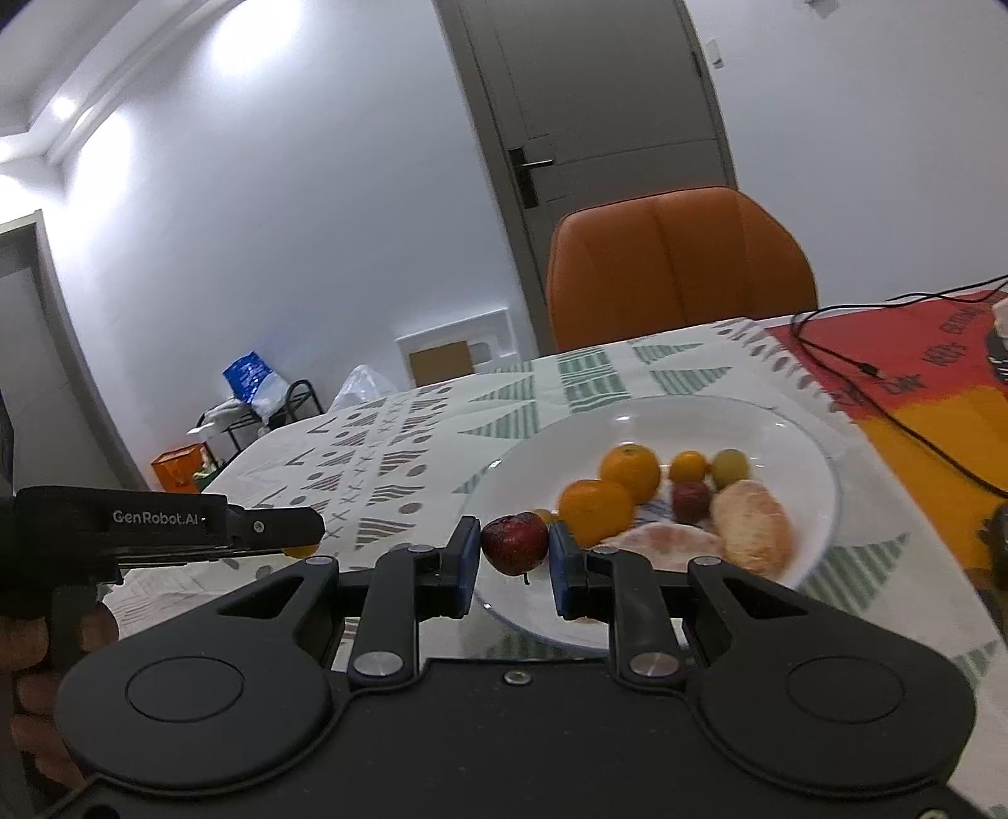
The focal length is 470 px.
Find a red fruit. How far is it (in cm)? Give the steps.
Position in the image: (512, 541)
Opposite edges: (509, 515), (522, 573)
Span in pixels = sqrt((522 - 509)^2 + (573 - 515)^2) = 59 px
Real span: about 1.7 cm
Distance = focal length * real span / span in pixels = 470 * 1.7 / 59 = 13.5 cm
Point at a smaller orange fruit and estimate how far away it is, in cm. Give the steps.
Position in the image: (631, 465)
Opposite edges: (608, 452), (657, 487)
Span in pixels = sqrt((657 - 608)^2 + (487 - 452)^2) = 60 px
Real span: about 3.6 cm
Distance = focal length * real span / span in pixels = 470 * 3.6 / 60 = 28.2 cm
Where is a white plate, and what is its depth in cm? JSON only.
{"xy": [789, 462], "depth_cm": 23.2}
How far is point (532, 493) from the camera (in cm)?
29.5
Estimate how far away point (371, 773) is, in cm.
3.7
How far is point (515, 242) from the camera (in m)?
1.636
